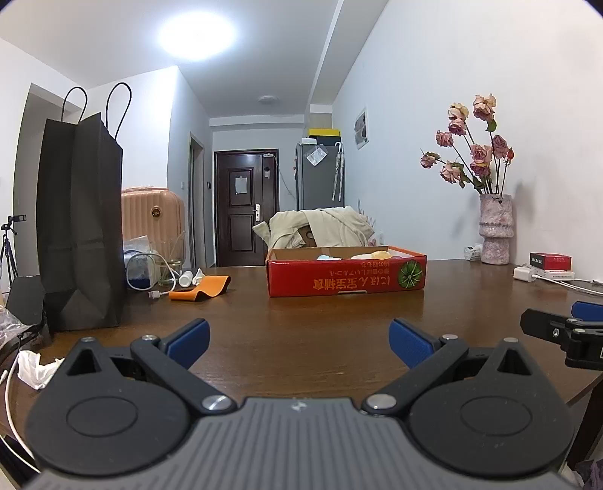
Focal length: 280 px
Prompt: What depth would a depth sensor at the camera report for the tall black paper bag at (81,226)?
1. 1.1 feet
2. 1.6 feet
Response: 1.

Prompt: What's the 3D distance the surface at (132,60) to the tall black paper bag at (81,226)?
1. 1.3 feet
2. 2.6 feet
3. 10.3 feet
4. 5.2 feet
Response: 3.

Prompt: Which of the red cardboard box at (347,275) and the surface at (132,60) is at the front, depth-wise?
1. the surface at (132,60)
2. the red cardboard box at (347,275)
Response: 2.

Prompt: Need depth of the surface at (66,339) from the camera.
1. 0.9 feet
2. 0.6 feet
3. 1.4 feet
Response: 1.

